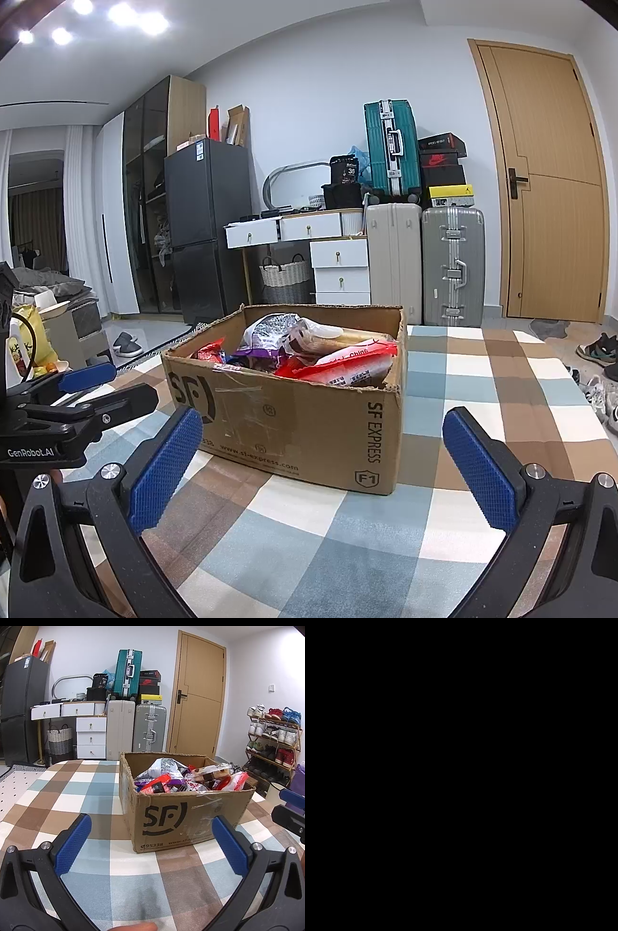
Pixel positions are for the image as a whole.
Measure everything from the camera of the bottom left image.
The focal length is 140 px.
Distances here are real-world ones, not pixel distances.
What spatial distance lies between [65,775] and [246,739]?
268.5cm

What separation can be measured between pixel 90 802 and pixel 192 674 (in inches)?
113.38

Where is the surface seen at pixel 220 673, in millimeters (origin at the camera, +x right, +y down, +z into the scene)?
(1468, -2216, 2190)

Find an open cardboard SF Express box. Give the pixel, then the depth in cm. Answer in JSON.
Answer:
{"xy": [186, 813], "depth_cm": 18.7}

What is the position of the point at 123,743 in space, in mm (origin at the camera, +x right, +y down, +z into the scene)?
(-412, -490, 1965)

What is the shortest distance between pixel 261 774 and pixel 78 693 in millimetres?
3077

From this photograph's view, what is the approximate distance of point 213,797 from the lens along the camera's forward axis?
0.181m

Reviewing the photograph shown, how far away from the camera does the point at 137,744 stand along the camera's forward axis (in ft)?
6.567

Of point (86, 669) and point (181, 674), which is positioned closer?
point (86, 669)

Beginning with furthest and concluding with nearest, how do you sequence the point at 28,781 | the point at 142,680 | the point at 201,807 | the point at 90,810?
the point at 142,680, the point at 28,781, the point at 90,810, the point at 201,807

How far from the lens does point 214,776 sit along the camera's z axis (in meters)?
0.239

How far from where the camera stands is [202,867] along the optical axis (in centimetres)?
19.6

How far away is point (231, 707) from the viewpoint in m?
2.405

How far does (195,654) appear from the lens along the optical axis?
6.447 ft

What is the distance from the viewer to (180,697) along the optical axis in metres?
2.331

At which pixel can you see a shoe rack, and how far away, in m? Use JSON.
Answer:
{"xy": [272, 736], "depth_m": 1.291}

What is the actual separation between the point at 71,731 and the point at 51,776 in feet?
5.932

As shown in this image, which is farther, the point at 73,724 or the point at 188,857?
the point at 73,724

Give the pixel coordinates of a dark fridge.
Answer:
[21, 708]

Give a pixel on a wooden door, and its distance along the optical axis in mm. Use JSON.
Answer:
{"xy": [197, 696], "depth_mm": 2373}

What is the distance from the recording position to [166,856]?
0.211 metres

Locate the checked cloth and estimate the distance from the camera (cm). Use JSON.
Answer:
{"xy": [66, 795], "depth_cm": 36.7}
